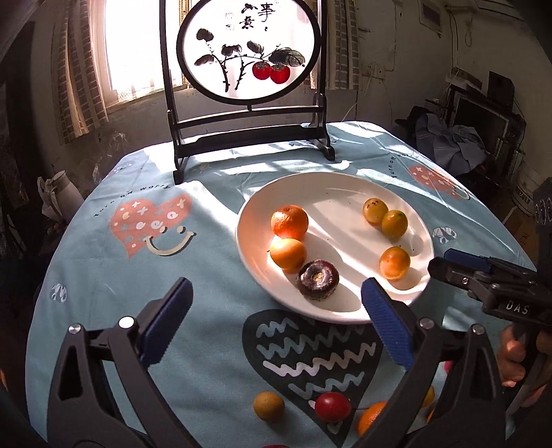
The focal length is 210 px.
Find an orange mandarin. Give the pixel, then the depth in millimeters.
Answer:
(288, 221), 243 millimeters

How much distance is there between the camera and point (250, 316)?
0.196m

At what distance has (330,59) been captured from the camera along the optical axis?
728 millimetres

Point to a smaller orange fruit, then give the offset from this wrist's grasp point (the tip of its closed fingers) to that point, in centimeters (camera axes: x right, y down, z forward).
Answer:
[288, 254], offset (1.3, 0.2, 8.5)

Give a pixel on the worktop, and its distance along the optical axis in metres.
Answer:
[214, 192], 0.356 metres

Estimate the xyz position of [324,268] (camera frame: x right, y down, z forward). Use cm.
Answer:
(4.9, 5.0, 20.6)

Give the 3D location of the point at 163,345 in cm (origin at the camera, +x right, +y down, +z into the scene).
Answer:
(-4.9, 5.5, 7.0)

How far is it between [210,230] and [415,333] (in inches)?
10.90

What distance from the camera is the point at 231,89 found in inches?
15.37

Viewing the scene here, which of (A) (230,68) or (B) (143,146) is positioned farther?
(B) (143,146)

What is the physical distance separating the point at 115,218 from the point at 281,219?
29.4 cm

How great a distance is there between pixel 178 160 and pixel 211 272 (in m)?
0.286

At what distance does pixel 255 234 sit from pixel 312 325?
129 mm

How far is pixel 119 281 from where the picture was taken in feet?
0.699

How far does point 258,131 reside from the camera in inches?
18.21

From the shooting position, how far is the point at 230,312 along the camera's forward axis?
200 mm

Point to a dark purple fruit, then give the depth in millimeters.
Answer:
[317,281], 198 millimeters

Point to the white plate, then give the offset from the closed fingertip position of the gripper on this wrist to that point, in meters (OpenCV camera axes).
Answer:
[419,220], offset (0.205, -0.032, 0.125)

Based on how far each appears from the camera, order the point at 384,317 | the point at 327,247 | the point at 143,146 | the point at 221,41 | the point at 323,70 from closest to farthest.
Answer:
1. the point at 384,317
2. the point at 327,247
3. the point at 221,41
4. the point at 323,70
5. the point at 143,146

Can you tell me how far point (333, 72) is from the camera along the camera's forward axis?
771mm

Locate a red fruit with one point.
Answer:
(333, 406)

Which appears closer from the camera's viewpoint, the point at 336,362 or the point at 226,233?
the point at 336,362

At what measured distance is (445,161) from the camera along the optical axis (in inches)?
30.40
